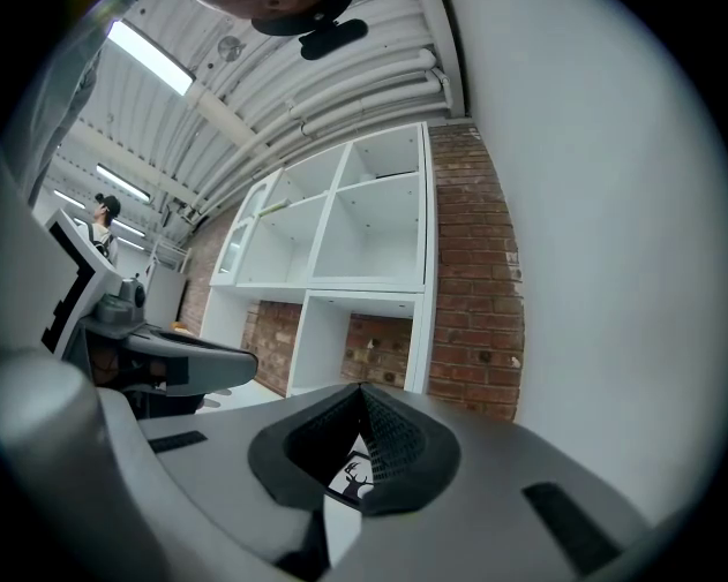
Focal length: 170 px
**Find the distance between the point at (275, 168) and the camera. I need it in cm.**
134.8 centimetres.

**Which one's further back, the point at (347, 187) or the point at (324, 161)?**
The point at (324, 161).

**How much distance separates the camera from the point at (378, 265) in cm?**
63.7 centimetres.

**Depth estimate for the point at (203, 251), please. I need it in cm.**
188.5 centimetres.

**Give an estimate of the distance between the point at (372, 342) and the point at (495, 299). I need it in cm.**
46.2 centimetres.

